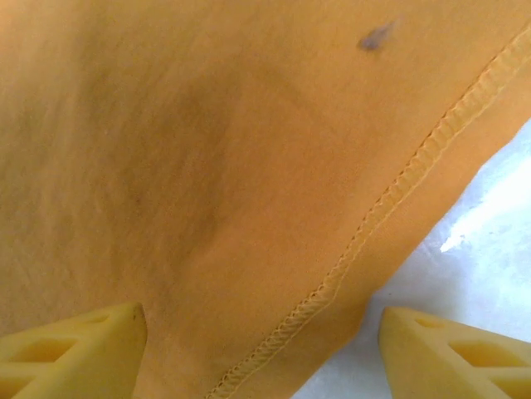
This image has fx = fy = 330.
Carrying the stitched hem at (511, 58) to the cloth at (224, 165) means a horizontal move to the left in the frame.
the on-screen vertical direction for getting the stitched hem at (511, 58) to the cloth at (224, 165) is down
